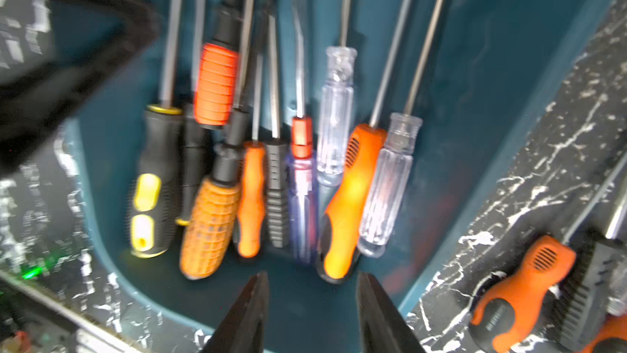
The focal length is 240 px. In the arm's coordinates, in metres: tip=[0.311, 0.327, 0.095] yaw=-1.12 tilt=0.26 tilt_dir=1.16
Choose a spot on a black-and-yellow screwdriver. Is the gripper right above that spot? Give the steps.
Black-and-yellow screwdriver: pixel (154, 198)
Spot straight below the gripper: (331, 212)
Gap right in the picture ≈ -0.099 m
Gap up in the picture ≈ 0.011 m
Picture right, in the arm's axes = (cos(yaw), sin(yaw)) = (cos(-1.12), sin(-1.12)) = (0.436, -0.900)
Picture up, in the arm's axes = (-sin(yaw), cos(yaw)) = (0.900, 0.436)
Move = gap right * picture right + gap up * picture up = -0.099 * (0.436, -0.900) + 0.011 * (0.900, 0.436) = (-0.033, 0.094) m
Target = tip + move = (0.311, 0.327) + (-0.033, 0.094) = (0.278, 0.421) m
Length of the move = sqrt((-0.033)^2 + 0.094^2) = 0.100 m
Lined up (within 0.02 m)? 0.100 >= 0.02, so no
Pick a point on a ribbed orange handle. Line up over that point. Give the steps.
Ribbed orange handle: pixel (214, 95)
Spot straight below the gripper: (331, 212)
Gap right in the picture ≈ -0.063 m
Gap up in the picture ≈ 0.065 m
Picture right, in the arm's axes = (cos(yaw), sin(yaw)) = (cos(-1.12), sin(-1.12)) = (0.436, -0.900)
Picture up, in the arm's axes = (-sin(yaw), cos(yaw)) = (0.900, 0.436)
Move = gap right * picture right + gap up * picture up = -0.063 * (0.436, -0.900) + 0.065 * (0.900, 0.436) = (0.031, 0.085) m
Target = tip + move = (0.311, 0.327) + (0.031, 0.085) = (0.342, 0.412) m
Length of the move = sqrt(0.031^2 + 0.085^2) = 0.090 m
Already lined up (within 0.02 m)? 0.090 >= 0.02, so no
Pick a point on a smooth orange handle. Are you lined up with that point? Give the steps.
Smooth orange handle: pixel (365, 144)
Spot straight below the gripper: (331, 212)
Gap right in the picture ≈ 0.019 m
Gap up in the picture ≈ 0.041 m
Picture right, in the arm's axes = (cos(yaw), sin(yaw)) = (cos(-1.12), sin(-1.12)) = (0.436, -0.900)
Picture up, in the arm's axes = (-sin(yaw), cos(yaw)) = (0.900, 0.436)
Move = gap right * picture right + gap up * picture up = 0.019 * (0.436, -0.900) + 0.041 * (0.900, 0.436) = (0.045, 0.001) m
Target = tip + move = (0.311, 0.327) + (0.045, 0.001) = (0.356, 0.328) m
Length of the move = sqrt(0.045^2 + 0.001^2) = 0.045 m
Lined up (within 0.02 m)? 0.045 >= 0.02, so no
